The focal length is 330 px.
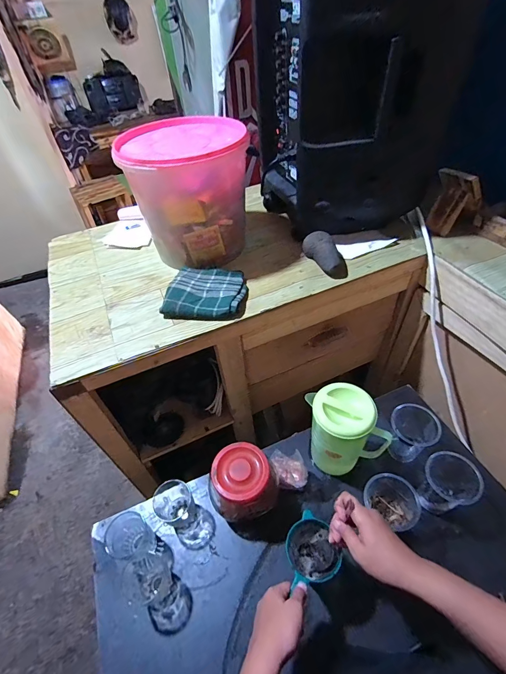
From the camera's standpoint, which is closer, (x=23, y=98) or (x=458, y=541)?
(x=458, y=541)

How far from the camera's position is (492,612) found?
353 millimetres

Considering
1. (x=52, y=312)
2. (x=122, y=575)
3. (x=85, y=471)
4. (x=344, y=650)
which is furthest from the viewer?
(x=85, y=471)

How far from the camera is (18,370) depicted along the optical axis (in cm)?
191.7

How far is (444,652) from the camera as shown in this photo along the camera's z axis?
49.1 centimetres

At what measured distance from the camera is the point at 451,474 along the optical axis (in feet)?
2.181

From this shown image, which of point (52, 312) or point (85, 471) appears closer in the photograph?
point (52, 312)

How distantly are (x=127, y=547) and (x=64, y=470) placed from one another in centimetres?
111.0

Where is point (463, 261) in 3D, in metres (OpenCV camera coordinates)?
(0.446, -0.159, 0.697)

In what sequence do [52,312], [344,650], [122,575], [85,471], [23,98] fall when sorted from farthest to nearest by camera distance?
1. [23,98]
2. [85,471]
3. [52,312]
4. [122,575]
5. [344,650]

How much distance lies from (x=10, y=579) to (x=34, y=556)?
3.89 inches

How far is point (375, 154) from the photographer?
61.9 cm

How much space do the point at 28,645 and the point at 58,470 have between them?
59.9cm

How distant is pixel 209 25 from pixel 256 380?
962 millimetres

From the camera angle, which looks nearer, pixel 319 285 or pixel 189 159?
pixel 189 159

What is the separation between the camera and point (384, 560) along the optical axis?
0.408m

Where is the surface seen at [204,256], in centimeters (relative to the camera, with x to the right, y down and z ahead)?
(-10.3, -17.2, 70.3)

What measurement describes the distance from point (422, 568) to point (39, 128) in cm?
281.6

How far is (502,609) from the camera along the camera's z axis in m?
0.355

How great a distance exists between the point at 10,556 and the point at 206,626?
1200 mm

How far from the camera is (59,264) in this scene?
797 millimetres

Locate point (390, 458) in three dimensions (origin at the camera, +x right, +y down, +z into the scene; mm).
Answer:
(297, 263, 711)

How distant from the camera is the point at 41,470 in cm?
153.7
